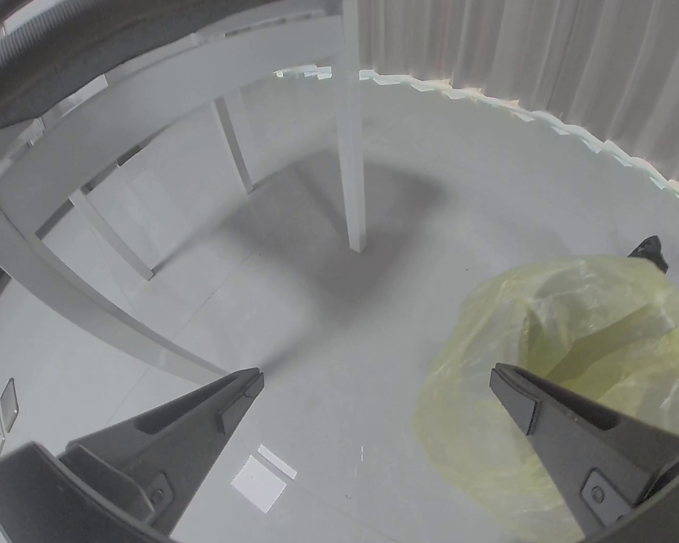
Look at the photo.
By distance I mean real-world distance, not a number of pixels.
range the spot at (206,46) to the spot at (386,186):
53cm.
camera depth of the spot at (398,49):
98cm.
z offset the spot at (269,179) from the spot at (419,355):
29cm.
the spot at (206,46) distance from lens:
12cm.
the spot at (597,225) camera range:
46cm.
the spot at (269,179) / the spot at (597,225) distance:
94cm.
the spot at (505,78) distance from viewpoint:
78cm.
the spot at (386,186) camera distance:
60cm.
